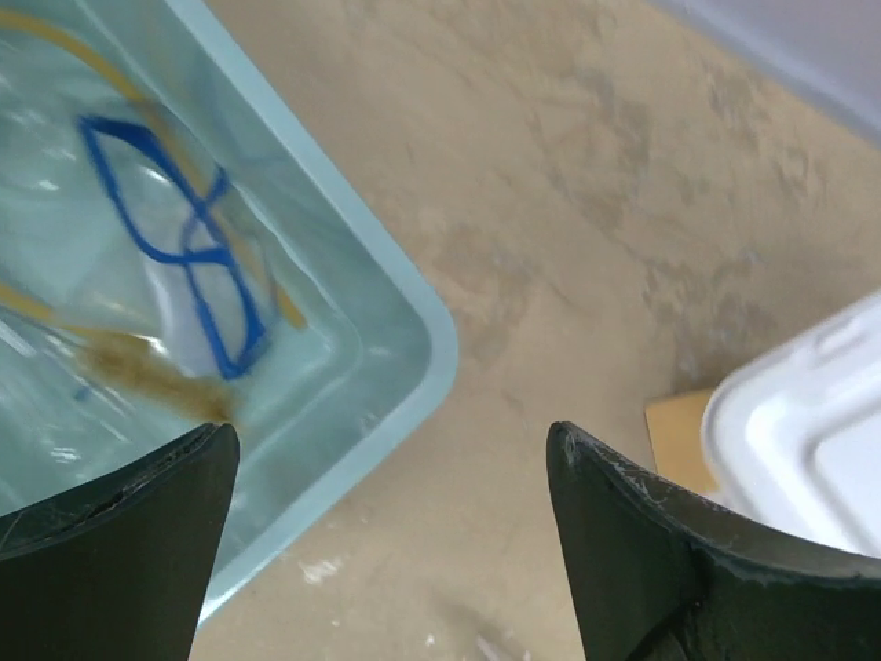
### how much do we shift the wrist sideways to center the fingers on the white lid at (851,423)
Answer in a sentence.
The left-right offset of the white lid at (851,423) with respect to the end effector is 7.2 in to the right.

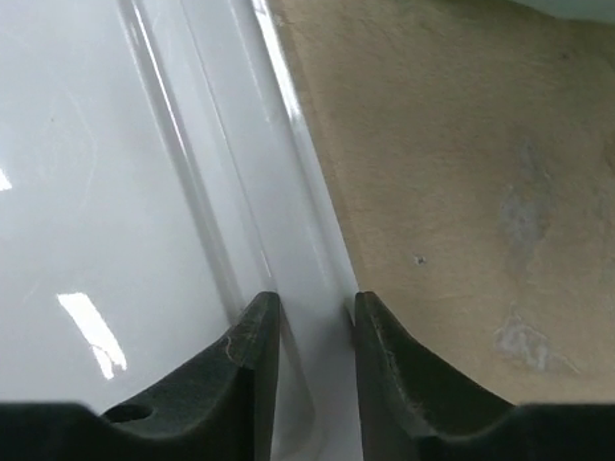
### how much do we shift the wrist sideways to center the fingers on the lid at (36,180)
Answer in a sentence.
The left-right offset of the lid at (36,180) with respect to the end effector is 2.9 in to the left.

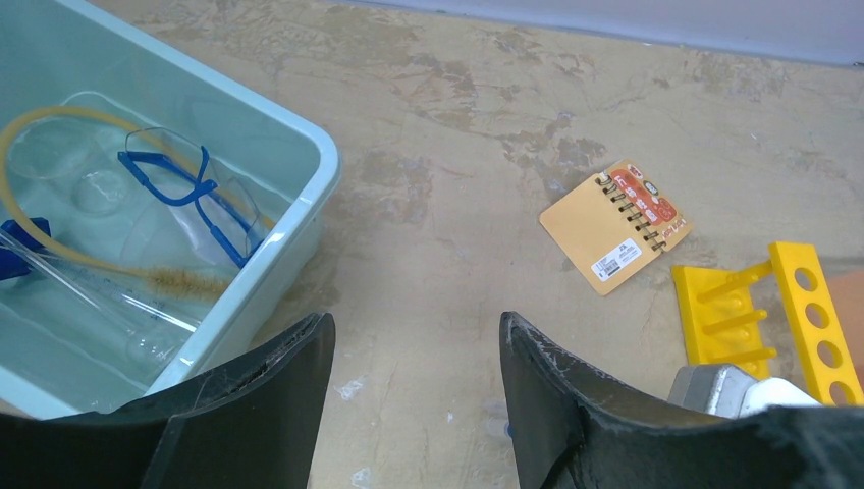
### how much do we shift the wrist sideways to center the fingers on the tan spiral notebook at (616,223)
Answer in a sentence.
The left-right offset of the tan spiral notebook at (616,223) with respect to the end effector is 7.5 in to the right.

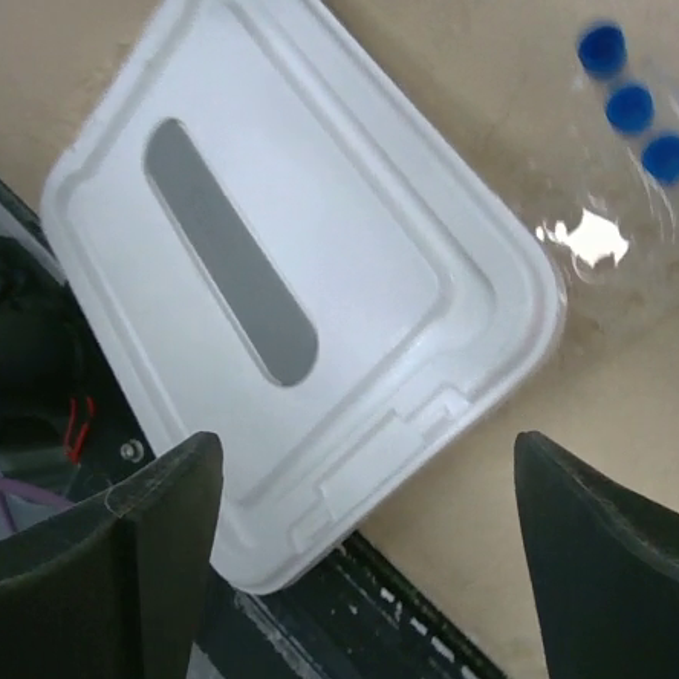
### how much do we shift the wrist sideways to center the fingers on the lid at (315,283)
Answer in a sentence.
The left-right offset of the lid at (315,283) with respect to the end effector is 1.0 in to the left.

